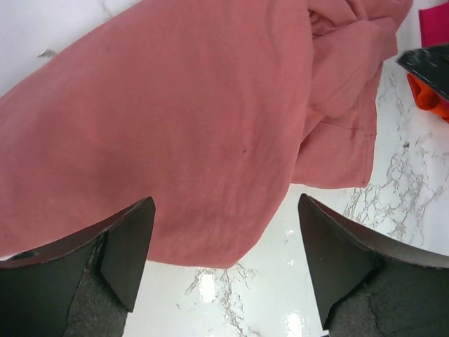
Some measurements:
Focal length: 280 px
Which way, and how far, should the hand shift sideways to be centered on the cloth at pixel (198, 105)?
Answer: Maybe 22 mm left.
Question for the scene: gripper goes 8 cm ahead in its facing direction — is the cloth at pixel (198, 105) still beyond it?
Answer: yep
